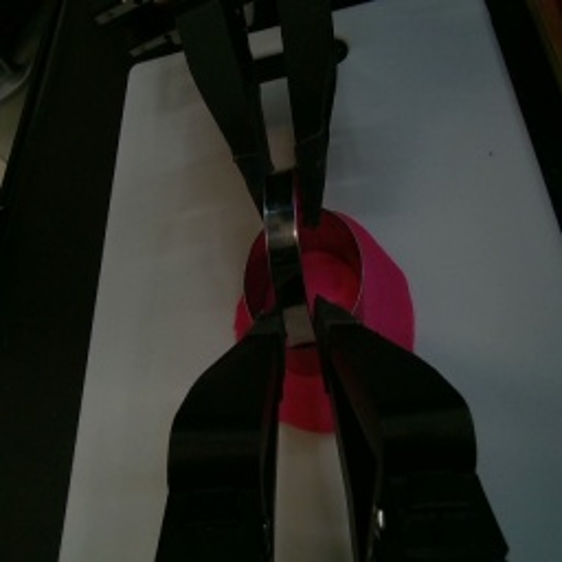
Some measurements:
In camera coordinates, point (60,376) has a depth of 202 millimeters.
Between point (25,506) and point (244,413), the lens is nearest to point (244,413).
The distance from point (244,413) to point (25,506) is 178 millimeters.
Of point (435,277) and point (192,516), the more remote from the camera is point (435,277).
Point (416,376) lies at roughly 83 millimeters from the camera.
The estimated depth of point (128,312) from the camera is 206 millimeters.
